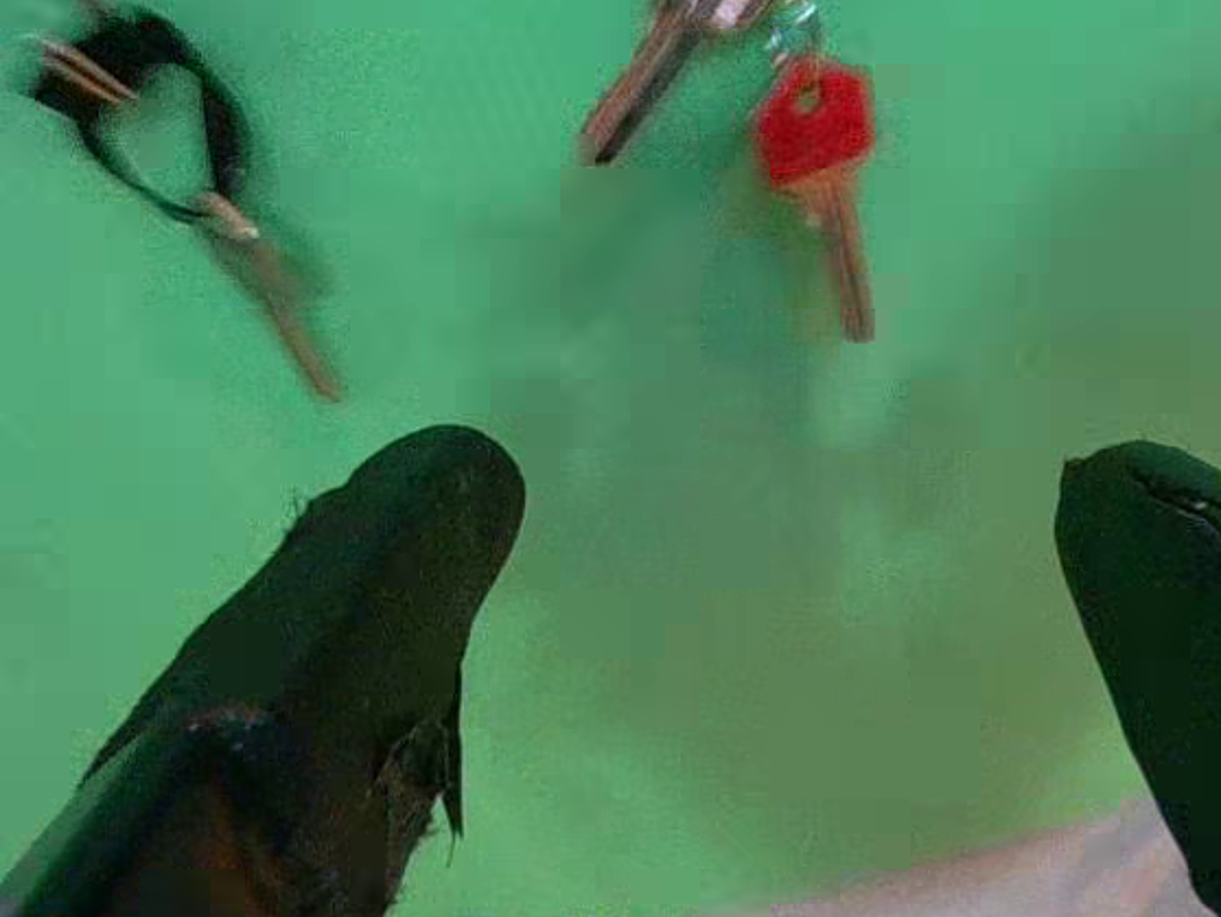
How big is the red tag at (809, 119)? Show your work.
Physical span ≈ 1.8 cm
Endpoints: (757, 137), (869, 99)
Apparent span = √((869 - 757)² + (137 - 99)²) = 118 px
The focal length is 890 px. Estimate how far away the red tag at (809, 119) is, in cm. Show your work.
Depth = focal length × physical span / apparent span = 890 × 1.8 / 118 = 13.6 cm
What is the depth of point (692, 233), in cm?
15.6
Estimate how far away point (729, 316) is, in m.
0.167
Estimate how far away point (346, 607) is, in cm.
6.7
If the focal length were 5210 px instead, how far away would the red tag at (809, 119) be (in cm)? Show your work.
Depth = focal length × physical span / apparent span = 5210 × 1.8 / 118 = 79.5 cm
